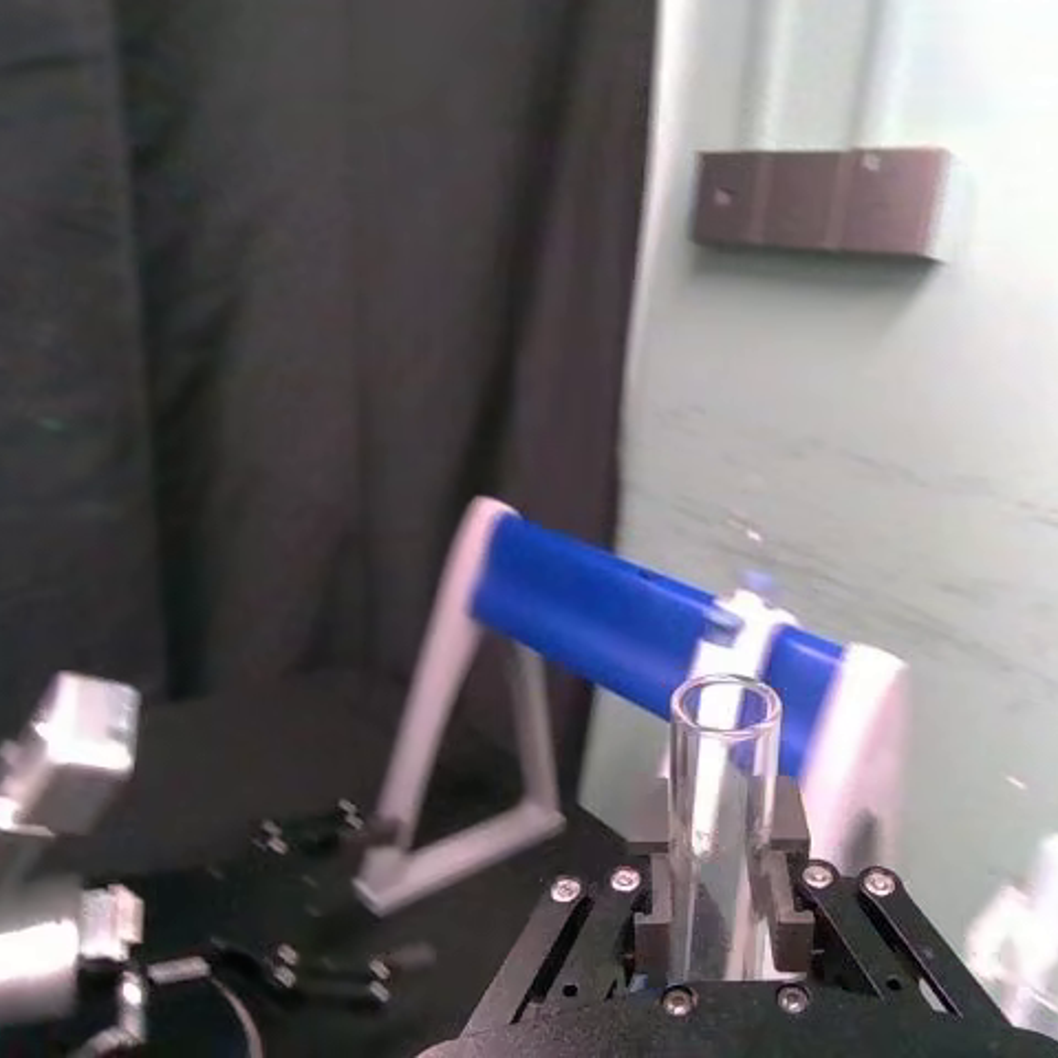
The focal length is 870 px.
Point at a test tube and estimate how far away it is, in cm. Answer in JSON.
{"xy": [724, 761], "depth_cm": 13.3}
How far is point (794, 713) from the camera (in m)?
0.415
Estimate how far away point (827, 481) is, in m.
0.874
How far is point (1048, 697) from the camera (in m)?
0.752
